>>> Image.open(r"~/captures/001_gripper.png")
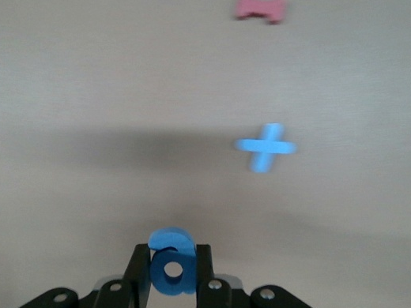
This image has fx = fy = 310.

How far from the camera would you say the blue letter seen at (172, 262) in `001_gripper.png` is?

The camera is 15.3 cm from the blue letter seen at (172, 262) in `001_gripper.png`.

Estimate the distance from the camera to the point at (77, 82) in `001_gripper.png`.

The point at (77, 82) in `001_gripper.png` sits about 24.7 cm away.

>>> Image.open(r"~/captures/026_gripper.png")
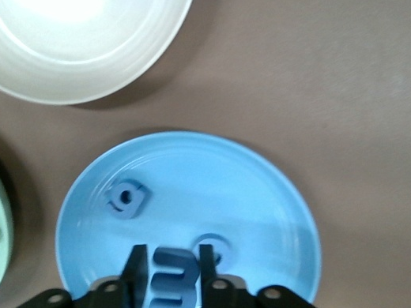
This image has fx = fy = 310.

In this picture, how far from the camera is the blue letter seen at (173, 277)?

It's 14.4 cm away.

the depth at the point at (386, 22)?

Roughly 20.5 cm.

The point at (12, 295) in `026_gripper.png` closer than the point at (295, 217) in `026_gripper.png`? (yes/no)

no

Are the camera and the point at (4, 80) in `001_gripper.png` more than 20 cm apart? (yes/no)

yes

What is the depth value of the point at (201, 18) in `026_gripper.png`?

Approximately 21.3 cm.

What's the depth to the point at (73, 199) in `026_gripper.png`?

22.7 cm from the camera.

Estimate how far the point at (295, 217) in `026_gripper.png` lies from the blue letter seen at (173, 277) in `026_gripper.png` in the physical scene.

Close to 11.1 cm.

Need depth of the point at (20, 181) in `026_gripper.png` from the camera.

It's 25.1 cm away.

